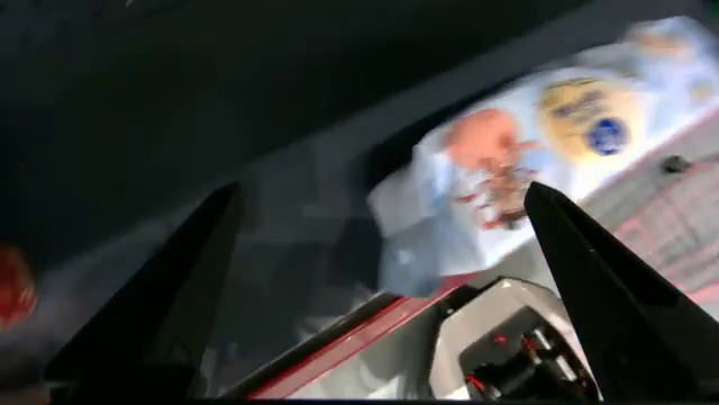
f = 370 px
### Need depth of the point at (619, 147) from the camera. Answer in centimetres.
Looking through the camera, the point at (619, 147) is about 20.0 cm away.

### Report the point-to-point distance between the point at (127, 84) and the point at (236, 80). Answer in centimetres.
The Euclidean distance from the point at (127, 84) to the point at (236, 80) measures 8.3 cm.

### Guess how far the point at (46, 215) is from the lens. Answer in centimetres.
Along the camera's viewing axis, the point at (46, 215) is 25.5 cm out.

### Could you estimate how far the point at (236, 80) is from the camera? Answer in centimetres.
The camera sees the point at (236, 80) at a depth of 30.4 cm.

### What's the distance from my viewpoint to the point at (127, 84)? Answer in centimetres.
From the lens, the point at (127, 84) is about 29.1 cm away.

### Less than 20 cm from the camera: is that where the point at (334, 137) is?
No

